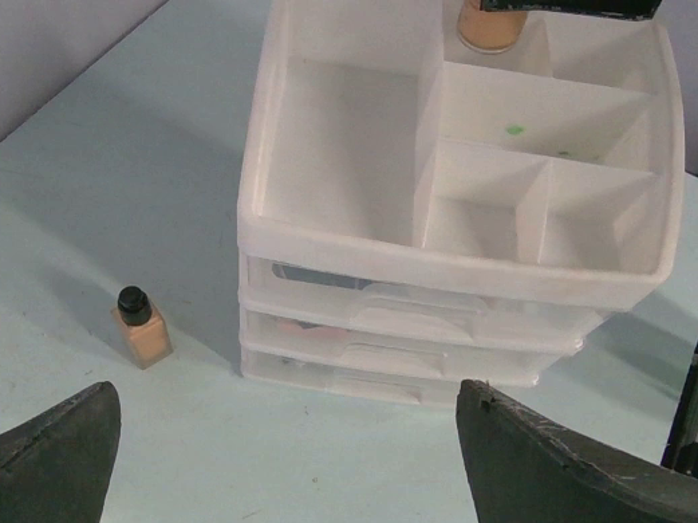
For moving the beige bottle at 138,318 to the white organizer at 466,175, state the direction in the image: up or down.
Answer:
up
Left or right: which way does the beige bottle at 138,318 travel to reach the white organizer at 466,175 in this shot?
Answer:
right
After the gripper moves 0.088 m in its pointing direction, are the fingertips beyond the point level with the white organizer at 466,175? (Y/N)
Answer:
N
